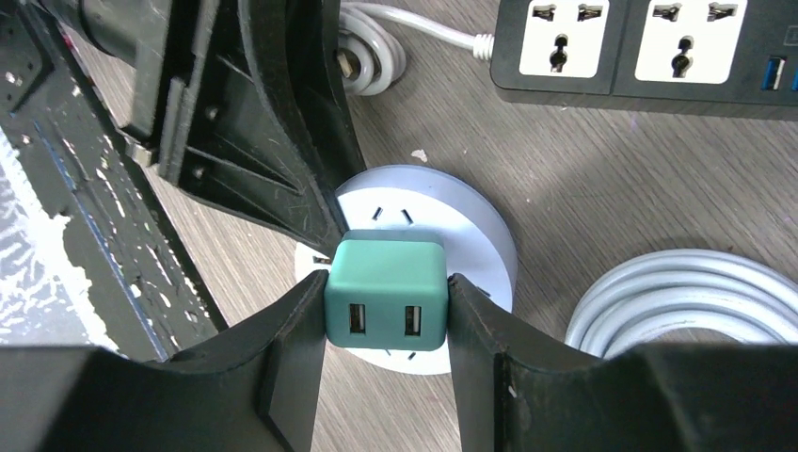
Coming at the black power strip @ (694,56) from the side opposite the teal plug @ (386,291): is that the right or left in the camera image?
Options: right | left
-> right
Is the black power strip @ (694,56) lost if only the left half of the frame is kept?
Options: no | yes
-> yes
